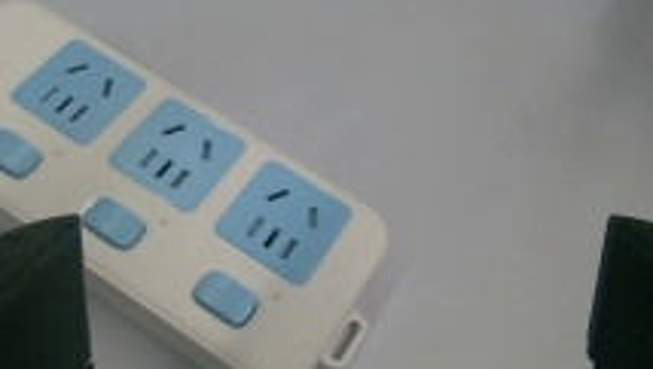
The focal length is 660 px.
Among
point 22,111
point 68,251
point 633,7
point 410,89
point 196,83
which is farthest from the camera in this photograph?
point 633,7

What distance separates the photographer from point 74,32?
237 millimetres

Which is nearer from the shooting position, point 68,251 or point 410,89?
point 68,251

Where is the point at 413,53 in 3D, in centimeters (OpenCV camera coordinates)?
(3.8, -5.9, 30.3)

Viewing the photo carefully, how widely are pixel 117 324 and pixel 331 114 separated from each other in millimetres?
121

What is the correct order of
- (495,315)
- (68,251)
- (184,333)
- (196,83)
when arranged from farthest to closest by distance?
(196,83) > (495,315) > (184,333) > (68,251)

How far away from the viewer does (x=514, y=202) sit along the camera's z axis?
0.27 metres

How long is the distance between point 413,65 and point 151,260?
0.510ft

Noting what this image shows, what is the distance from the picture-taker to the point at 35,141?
211mm

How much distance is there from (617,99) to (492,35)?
6.4 centimetres

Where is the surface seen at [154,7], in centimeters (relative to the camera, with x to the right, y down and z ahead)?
(-7.6, -7.7, 28.7)

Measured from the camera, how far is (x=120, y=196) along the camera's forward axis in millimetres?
207

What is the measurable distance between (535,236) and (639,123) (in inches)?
3.38

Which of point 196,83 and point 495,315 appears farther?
point 196,83

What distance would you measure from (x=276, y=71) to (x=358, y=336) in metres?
0.12

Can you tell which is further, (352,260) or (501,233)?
(501,233)

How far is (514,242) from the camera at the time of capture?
0.26m

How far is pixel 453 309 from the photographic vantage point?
243 millimetres

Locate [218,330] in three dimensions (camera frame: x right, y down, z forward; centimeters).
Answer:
(-3.2, 4.3, 19.3)

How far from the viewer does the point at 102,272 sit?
0.20 m

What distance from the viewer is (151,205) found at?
208 mm

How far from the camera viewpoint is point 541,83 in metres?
0.31

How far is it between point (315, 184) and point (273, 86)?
71 mm
